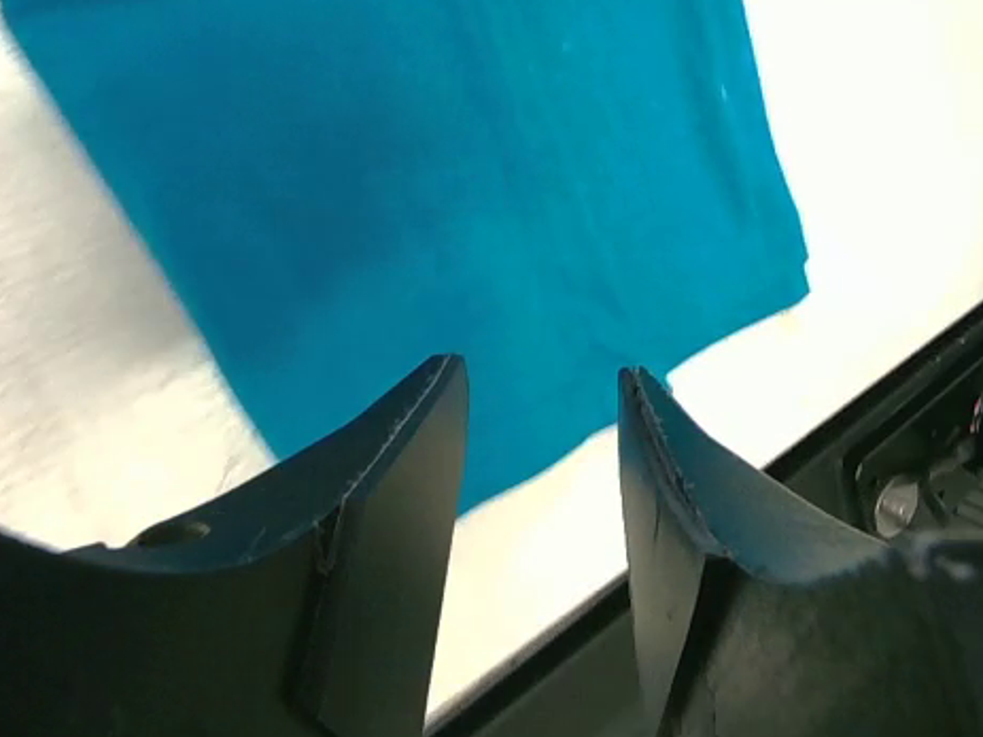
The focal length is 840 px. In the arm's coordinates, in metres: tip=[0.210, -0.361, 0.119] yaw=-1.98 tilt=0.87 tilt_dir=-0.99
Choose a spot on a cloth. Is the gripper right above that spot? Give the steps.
Cloth: at (389, 41)
Spot straight below the gripper: (361, 288)
Error right in the picture ≈ 0.009 m
Error up in the picture ≈ 0.066 m
Picture right, in the arm's axes = (cos(yaw), sin(yaw)) = (cos(-1.98), sin(-1.98)) = (-0.398, -0.917)
Picture up, in the arm's axes = (-sin(yaw), cos(yaw)) = (0.917, -0.398)
Move = error right * picture right + error up * picture up = 0.009 * (-0.398, -0.917) + 0.066 * (0.917, -0.398) = (0.057, -0.035) m
Target = tip + move = (0.210, -0.361) + (0.057, -0.035) = (0.267, -0.396) m
Distance to move = sqrt(0.057^2 + (-0.035)^2) = 0.067 m
Lined up (within 0.02 m)? 0.067 >= 0.02, so no
